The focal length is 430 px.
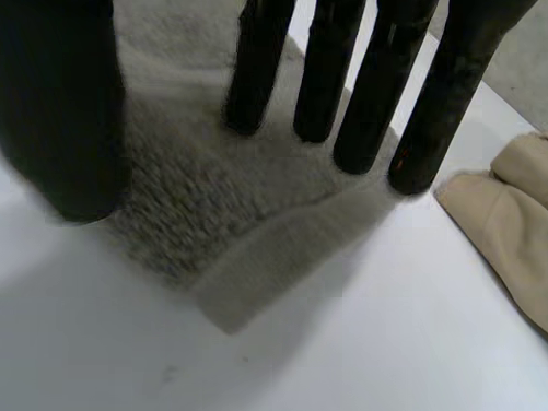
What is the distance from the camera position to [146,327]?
119 millimetres

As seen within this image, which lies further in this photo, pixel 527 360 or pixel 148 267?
pixel 527 360

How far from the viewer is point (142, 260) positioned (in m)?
0.131

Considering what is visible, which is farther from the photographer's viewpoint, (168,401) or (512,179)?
(512,179)

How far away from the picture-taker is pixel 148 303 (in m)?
0.124

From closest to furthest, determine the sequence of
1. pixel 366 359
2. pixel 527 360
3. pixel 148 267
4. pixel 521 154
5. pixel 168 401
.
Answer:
pixel 168 401 → pixel 148 267 → pixel 366 359 → pixel 527 360 → pixel 521 154

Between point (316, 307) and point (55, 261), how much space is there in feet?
0.289

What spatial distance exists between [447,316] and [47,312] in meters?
0.163

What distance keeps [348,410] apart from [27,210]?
0.114 m

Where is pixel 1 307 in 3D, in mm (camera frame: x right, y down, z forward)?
(-66, 25, 103)

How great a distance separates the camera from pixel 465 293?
21.3 centimetres

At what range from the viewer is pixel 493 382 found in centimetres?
18.2

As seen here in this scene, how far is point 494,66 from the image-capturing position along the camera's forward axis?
0.566 m

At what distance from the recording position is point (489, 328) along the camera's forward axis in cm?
20.5

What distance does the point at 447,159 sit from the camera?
31.2 centimetres

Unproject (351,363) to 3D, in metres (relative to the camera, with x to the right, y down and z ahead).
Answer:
(0.027, 0.055, 0.149)

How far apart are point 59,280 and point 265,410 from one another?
6.8cm

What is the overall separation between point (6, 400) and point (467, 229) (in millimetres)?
229

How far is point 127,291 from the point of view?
0.123 m

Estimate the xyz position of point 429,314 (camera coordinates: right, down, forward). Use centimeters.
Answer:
(6.8, 4.7, 18.8)

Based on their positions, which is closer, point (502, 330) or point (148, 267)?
point (148, 267)

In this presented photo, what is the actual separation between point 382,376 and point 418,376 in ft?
0.062

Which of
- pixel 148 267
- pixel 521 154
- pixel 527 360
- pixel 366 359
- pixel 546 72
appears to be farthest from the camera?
pixel 546 72
